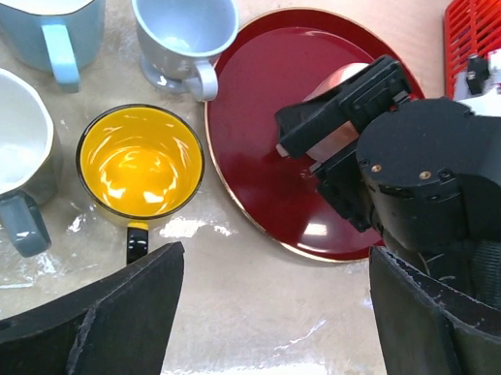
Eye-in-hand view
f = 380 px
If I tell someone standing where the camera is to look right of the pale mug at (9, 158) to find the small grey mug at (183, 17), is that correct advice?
yes
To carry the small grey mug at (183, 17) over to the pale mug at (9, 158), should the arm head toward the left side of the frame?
yes
